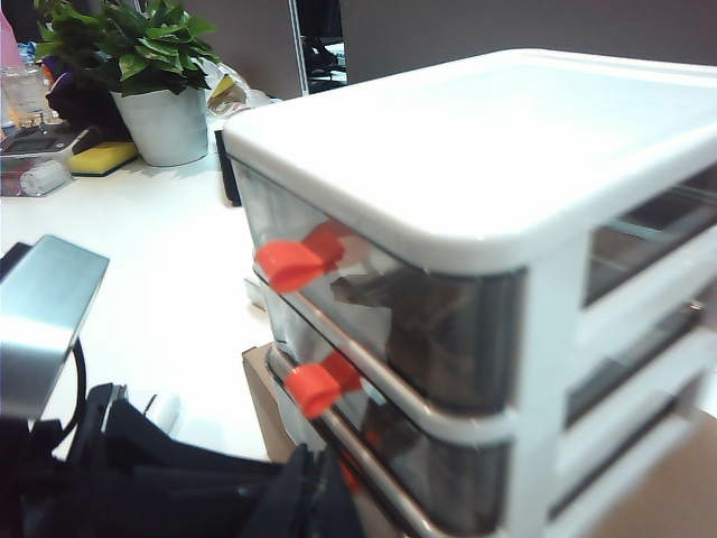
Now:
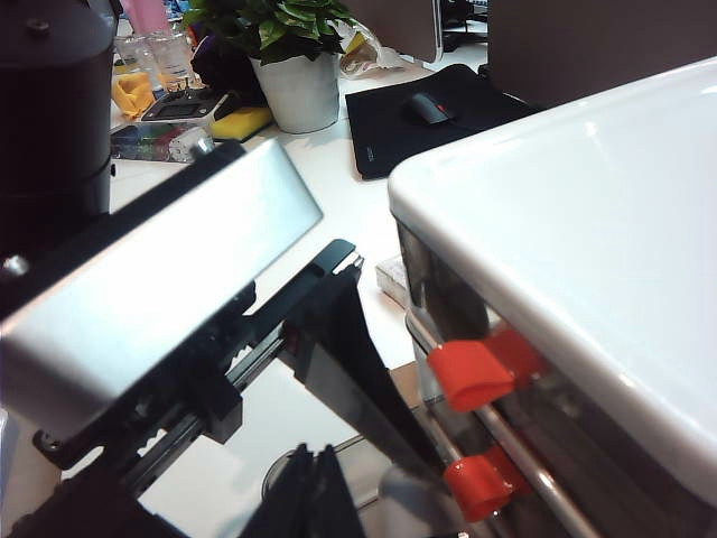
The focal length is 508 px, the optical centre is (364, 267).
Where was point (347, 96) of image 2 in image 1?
[217, 132]
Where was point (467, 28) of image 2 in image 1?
[331, 77]
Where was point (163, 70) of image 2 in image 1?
[14, 106]
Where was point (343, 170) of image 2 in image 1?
[213, 198]
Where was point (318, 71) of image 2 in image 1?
[184, 105]
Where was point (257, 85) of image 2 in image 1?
[119, 119]
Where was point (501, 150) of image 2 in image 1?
[308, 105]
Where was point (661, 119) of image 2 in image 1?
[431, 85]
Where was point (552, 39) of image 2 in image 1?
hidden
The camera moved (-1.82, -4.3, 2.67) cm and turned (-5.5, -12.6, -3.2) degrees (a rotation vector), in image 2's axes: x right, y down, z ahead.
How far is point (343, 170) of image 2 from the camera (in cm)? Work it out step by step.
Same point in image 1: (213, 198)
Lens distortion: small
With the camera's turn undone = (213, 198) rotated by (5.5, 12.6, 3.2) degrees = (333, 146)
Parallax in y = 146 - 170 = -24 px
Pixels from centre = 146 - 267 = -121 px
Depth = (focal length * move down - pixels from centre * move ahead) / parallax = (508 * (-4.3) - (-121) * 2.67) / (-24) = (-2184.4 - (-323.07)) / (-24) = -1861.33 / (-24) = 77.6 cm
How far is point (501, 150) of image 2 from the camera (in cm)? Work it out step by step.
Same point in image 1: (308, 105)
Lens distortion: small
With the camera's turn undone = (308, 105) rotated by (5.5, 12.6, 3.2) degrees = (431, 49)
Parallax in y = 49 - 150 = -101 px
Pixels from centre = 49 - 267 = -218 px
Depth = (focal length * move down - pixels from centre * move ahead) / parallax = (508 * (-4.3) - (-218) * 2.67) / (-101) = (-2184.4 - (-582.06)) / (-101) = -1602.34 / (-101) = 15.9 cm
